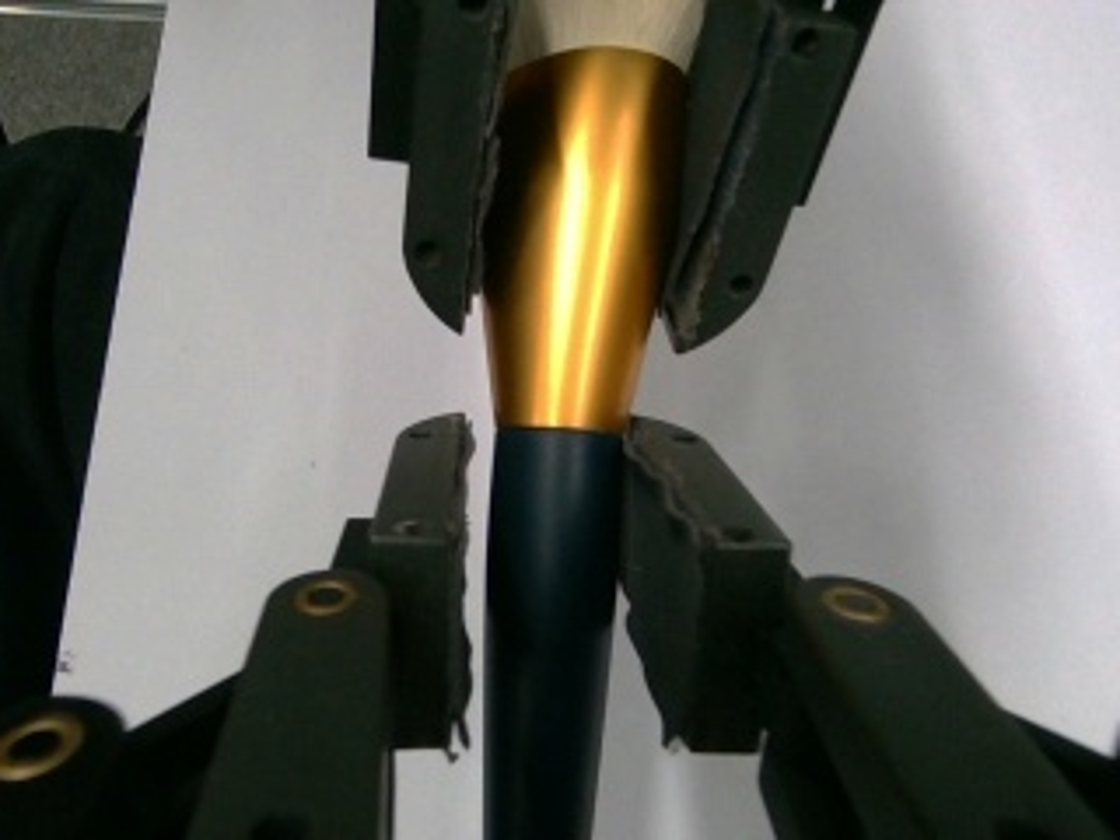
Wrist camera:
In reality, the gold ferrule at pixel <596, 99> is 0.020 meters wide.
